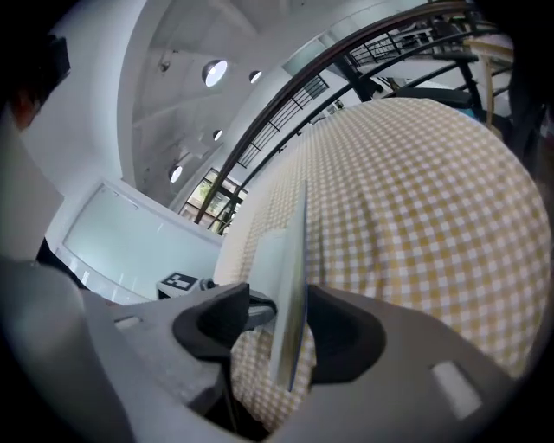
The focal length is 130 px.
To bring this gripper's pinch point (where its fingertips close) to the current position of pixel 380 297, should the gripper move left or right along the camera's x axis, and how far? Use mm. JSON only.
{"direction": "right", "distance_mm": 125}

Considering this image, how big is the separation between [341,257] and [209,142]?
7.27 meters

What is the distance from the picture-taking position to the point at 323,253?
0.21 meters

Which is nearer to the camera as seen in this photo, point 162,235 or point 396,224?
point 396,224

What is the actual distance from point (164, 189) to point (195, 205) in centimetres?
183.1

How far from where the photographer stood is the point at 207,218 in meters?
5.76

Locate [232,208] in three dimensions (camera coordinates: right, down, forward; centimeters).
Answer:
(-237.2, -58.2, 649.9)

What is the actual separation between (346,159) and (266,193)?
361mm

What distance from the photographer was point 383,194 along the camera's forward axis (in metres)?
0.17

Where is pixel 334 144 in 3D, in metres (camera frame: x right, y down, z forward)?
(0.164, -0.218, 0.333)

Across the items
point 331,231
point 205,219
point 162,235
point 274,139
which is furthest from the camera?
point 274,139

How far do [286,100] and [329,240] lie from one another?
0.87 meters

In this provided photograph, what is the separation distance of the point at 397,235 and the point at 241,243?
0.49m

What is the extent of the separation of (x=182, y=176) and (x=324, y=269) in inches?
228.74

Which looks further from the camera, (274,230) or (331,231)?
(274,230)

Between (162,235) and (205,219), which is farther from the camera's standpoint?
(205,219)

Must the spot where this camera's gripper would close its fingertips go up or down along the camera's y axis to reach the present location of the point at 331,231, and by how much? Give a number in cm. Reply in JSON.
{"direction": "up", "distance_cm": 3.2}

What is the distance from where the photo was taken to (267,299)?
188 millimetres

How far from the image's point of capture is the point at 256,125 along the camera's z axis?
76.3cm

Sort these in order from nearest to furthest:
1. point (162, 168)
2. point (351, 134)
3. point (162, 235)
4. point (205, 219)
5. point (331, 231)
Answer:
point (331, 231) < point (351, 134) < point (162, 235) < point (162, 168) < point (205, 219)

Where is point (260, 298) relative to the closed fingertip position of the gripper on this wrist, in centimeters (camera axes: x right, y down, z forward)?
(-2.2, 7.6, 8.3)

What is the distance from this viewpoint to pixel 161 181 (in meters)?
3.52

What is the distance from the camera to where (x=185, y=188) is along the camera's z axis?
4.63 m

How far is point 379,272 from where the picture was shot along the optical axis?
0.13m

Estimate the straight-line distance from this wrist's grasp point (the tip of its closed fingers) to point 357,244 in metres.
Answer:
0.14

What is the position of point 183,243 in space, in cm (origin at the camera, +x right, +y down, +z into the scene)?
(-128.7, 33.1, 153.4)

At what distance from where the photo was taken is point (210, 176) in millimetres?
6409
